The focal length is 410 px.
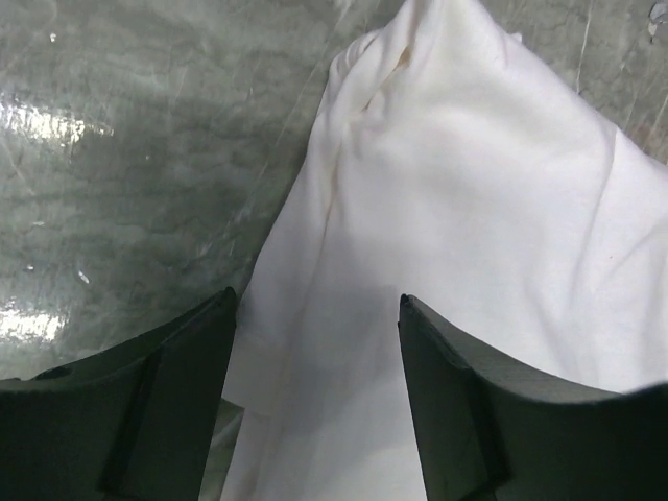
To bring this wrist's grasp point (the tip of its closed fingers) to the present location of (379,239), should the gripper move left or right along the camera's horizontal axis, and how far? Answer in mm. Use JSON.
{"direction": "right", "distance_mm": 24}

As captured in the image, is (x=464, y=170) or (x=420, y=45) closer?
(x=420, y=45)

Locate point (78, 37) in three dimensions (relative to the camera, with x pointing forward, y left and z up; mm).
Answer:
(119, 75, 64)

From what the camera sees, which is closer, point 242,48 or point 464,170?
point 242,48

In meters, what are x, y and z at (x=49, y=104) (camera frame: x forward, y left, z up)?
(0.120, 0.084, 0.044)

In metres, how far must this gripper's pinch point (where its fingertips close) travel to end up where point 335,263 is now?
0.016

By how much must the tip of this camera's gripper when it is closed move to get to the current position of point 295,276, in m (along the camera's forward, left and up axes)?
(0.002, 0.008, 0.009)

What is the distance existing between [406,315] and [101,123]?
0.373 feet

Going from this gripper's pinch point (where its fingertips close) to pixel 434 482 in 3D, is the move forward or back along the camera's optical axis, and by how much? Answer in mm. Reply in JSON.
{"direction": "back", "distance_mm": 51}

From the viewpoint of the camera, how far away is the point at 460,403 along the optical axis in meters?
0.079

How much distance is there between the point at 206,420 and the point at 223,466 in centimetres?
6.3

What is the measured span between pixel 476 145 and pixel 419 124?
28 millimetres

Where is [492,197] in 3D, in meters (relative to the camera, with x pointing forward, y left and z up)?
(0.171, -0.067, 0.023)

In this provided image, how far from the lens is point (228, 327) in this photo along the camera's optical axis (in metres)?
0.140

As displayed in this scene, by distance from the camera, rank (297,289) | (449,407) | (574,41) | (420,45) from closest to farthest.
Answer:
(449,407), (420,45), (297,289), (574,41)

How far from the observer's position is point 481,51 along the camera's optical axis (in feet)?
0.451

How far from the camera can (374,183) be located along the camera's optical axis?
15.3 centimetres

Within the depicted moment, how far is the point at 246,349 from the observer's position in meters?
0.154

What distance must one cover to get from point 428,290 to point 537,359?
0.232ft

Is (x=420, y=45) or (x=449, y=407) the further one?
(x=420, y=45)

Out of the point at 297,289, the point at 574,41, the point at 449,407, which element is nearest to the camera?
the point at 449,407

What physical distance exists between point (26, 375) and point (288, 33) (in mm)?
145

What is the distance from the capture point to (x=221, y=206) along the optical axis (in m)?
0.146

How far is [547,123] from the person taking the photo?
0.549 ft

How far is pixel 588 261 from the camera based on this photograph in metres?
0.207

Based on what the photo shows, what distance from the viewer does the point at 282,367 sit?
0.156 metres

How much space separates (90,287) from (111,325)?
15 millimetres
